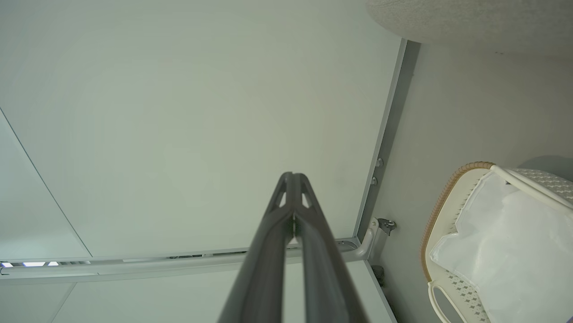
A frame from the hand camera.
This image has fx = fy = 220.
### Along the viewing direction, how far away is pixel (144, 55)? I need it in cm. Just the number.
57.9

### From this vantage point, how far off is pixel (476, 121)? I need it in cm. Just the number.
48.3

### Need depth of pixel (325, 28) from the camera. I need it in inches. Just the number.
23.1

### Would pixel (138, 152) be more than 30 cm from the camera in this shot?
Yep

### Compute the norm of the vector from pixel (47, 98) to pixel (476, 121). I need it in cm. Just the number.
112.6

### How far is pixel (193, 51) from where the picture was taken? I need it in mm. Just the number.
588

